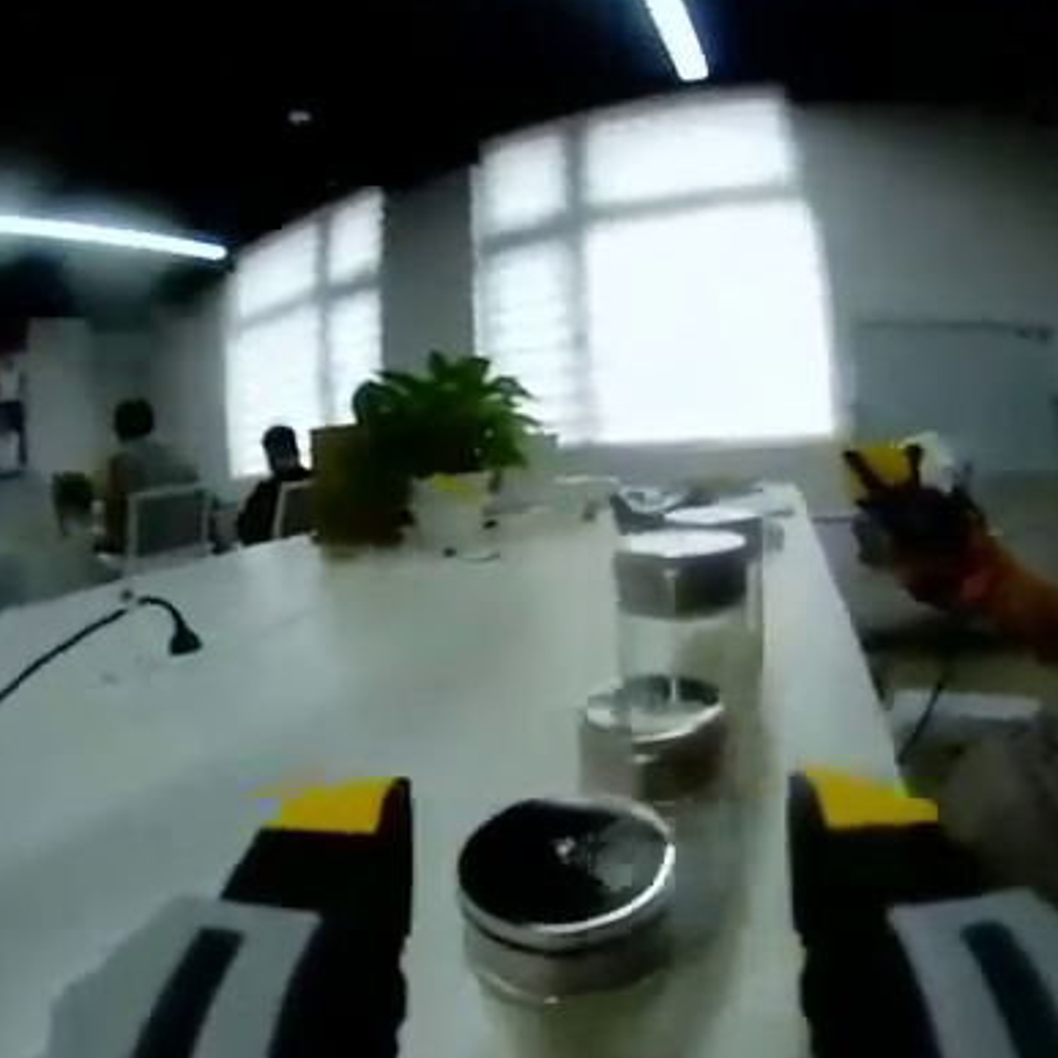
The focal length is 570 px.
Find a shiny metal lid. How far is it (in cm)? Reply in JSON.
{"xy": [671, 575], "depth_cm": 21.7}
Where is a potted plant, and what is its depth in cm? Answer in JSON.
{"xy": [444, 425], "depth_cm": 104.8}
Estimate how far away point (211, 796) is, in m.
0.231
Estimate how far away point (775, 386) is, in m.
2.404
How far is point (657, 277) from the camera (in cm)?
250.1
